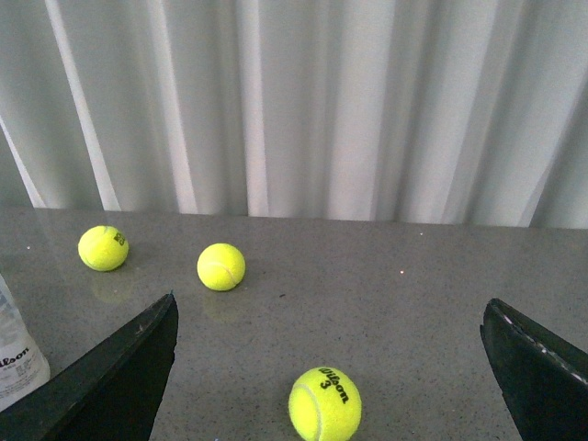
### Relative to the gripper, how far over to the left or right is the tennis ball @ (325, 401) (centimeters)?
1.9 centimeters to the right

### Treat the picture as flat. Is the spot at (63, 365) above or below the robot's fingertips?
below

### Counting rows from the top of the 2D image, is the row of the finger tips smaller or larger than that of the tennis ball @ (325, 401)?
smaller

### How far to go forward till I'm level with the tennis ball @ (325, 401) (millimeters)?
120 millimeters

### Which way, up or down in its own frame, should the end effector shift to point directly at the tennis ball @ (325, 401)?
down

